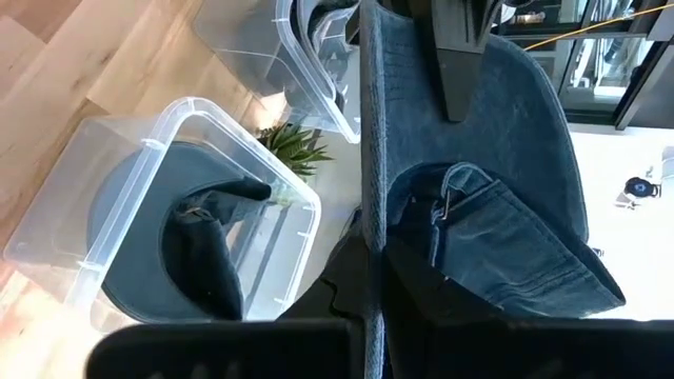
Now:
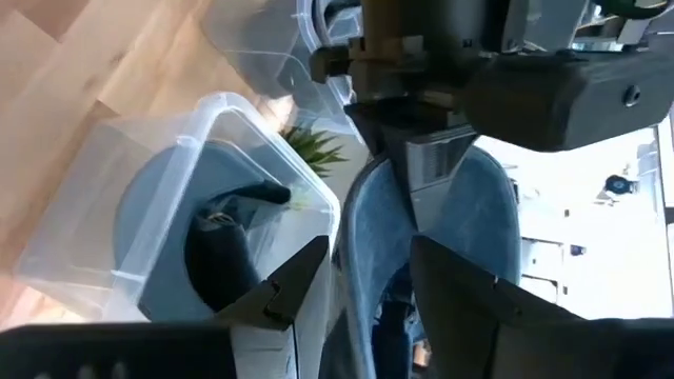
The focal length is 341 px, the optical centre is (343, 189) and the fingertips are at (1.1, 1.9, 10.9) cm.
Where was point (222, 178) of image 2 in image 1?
[200, 175]
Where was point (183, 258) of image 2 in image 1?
[160, 250]
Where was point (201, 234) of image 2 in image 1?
[179, 227]
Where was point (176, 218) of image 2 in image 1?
[140, 214]
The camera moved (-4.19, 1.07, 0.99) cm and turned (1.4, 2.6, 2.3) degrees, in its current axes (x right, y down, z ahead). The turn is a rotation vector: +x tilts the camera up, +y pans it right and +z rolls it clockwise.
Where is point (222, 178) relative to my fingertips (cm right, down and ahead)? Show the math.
Same point in image 1: (200, 175)
Lens distortion: small
Corrected for the turn = (200, 175) rotated by (-1.4, -2.6, -2.3) degrees = (181, 189)
Disparity in x = 181 − 222 = -41 px
Pixels from centre = 181 − 343 = -162 px
Depth = (focal length × move right − pixels from centre × move ahead) / disparity = (341 × (-4.19) − (-162) × 0.99) / (-41) = (-1428.79 − (-160.38)) / (-41) = -1268.41 / (-41) = 30.9 cm
Right of the camera = (x − centre x) × depth / focal length = (222 − 343) × 30.9 / 341 = -11.0 cm
Down from the camera = (y − centre y) × depth / focal length = (178 − 189) × 30.9 / 341 = -1.0 cm
Offset = (right, down, depth) − fingertips = (-11.0, -1.0, 30.9) − (1.1, 1.9, 10.9) = (-12.1, -2.9, 20.0) cm
Between the fingers? no
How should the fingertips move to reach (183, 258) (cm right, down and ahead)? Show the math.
Same point in image 1: (160, 250)
Lens distortion: small
Corrected for the turn = (160, 250) rotated by (-1.4, -2.6, -2.3) degrees = (141, 268)
Disparity in x = 141 − 183 = -42 px
Pixels from centre = 141 − 343 = -202 px
Depth = (focal length × move right − pixels from centre × move ahead) / disparity = (341 × (-4.19) − (-202) × 0.99) / (-42) = (-1428.79 − (-199.98)) / (-42) = -1228.81 / (-42) = 29.3 cm
Right of the camera ≈ -13.9 cm
Down from the camera ≈ 6.0 cm
Offset = (right, down, depth) − fingertips = (-13.9, 6.0, 29.3) − (1.1, 1.9, 10.9) = (-15.0, 4.1, 18.4) cm
Between the fingers? no
